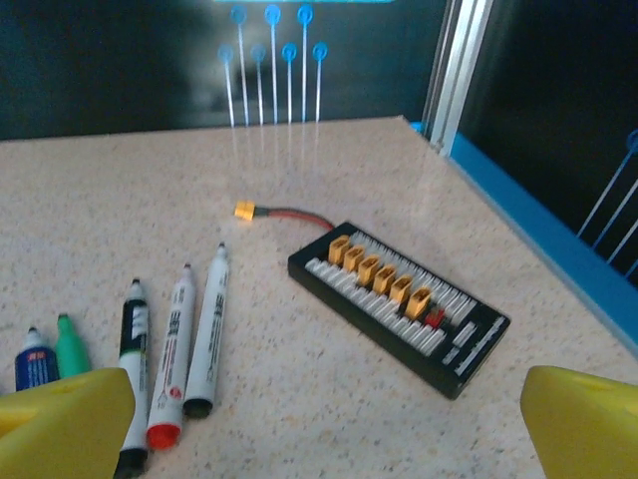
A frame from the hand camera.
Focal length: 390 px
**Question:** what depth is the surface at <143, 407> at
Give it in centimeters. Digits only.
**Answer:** 20.2

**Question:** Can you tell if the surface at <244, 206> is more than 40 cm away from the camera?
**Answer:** no

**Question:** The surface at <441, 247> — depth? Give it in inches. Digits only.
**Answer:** 13.0

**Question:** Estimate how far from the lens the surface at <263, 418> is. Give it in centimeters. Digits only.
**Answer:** 21.2

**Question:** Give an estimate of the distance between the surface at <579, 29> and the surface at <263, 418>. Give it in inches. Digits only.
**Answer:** 15.9

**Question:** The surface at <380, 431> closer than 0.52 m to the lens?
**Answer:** yes

